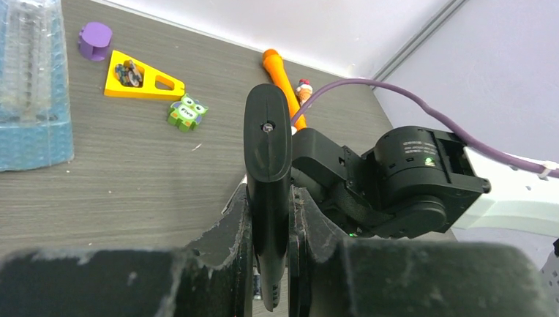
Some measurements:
Q: From the camera, how far is the spot at pixel (105, 175)? Use centimeters.
A: Roughly 42.7 centimetres
Q: Along the viewing direction, how far away is the spot at pixel (61, 28)? Use centimeters.
A: Roughly 29.5 centimetres
Q: What's the depth of the spot at pixel (252, 120) in this frame? Use centimeters.
A: Roughly 9.8 centimetres
Q: Which is nearer to the camera, would you say: the spot at pixel (39, 159) or the spot at pixel (254, 203)?
A: The spot at pixel (254, 203)
Q: The spot at pixel (315, 217) vs the spot at pixel (139, 100), which is nearer the lens?
A: The spot at pixel (315, 217)
Q: So how far is the spot at pixel (139, 100) from the spot at pixel (105, 175)? Use centimeters.
A: Roughly 15.6 centimetres
